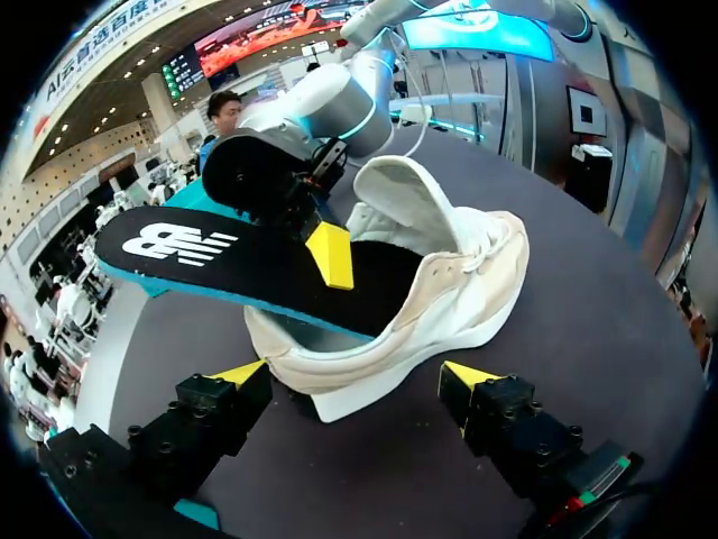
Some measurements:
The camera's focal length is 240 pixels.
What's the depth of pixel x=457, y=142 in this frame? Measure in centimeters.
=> 59.9
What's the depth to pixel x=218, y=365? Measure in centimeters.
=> 24.5
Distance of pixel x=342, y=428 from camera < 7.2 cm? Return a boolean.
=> False
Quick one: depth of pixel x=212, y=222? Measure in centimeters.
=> 10.8
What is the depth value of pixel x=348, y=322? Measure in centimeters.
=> 12.5
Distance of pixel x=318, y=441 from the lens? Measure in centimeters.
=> 16.5
